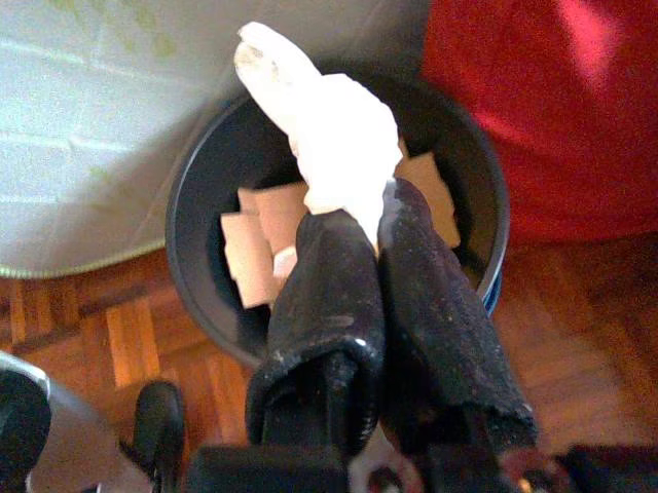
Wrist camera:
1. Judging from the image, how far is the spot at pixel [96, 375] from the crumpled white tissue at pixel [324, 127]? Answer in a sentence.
A straight line from the spot at pixel [96, 375] to the crumpled white tissue at pixel [324, 127] would be 717mm long.
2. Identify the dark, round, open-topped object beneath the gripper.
It is a black bin.
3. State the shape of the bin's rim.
Round.
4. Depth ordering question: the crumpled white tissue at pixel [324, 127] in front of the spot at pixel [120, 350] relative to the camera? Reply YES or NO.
YES
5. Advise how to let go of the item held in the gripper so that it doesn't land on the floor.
Open the jaws over the bin.
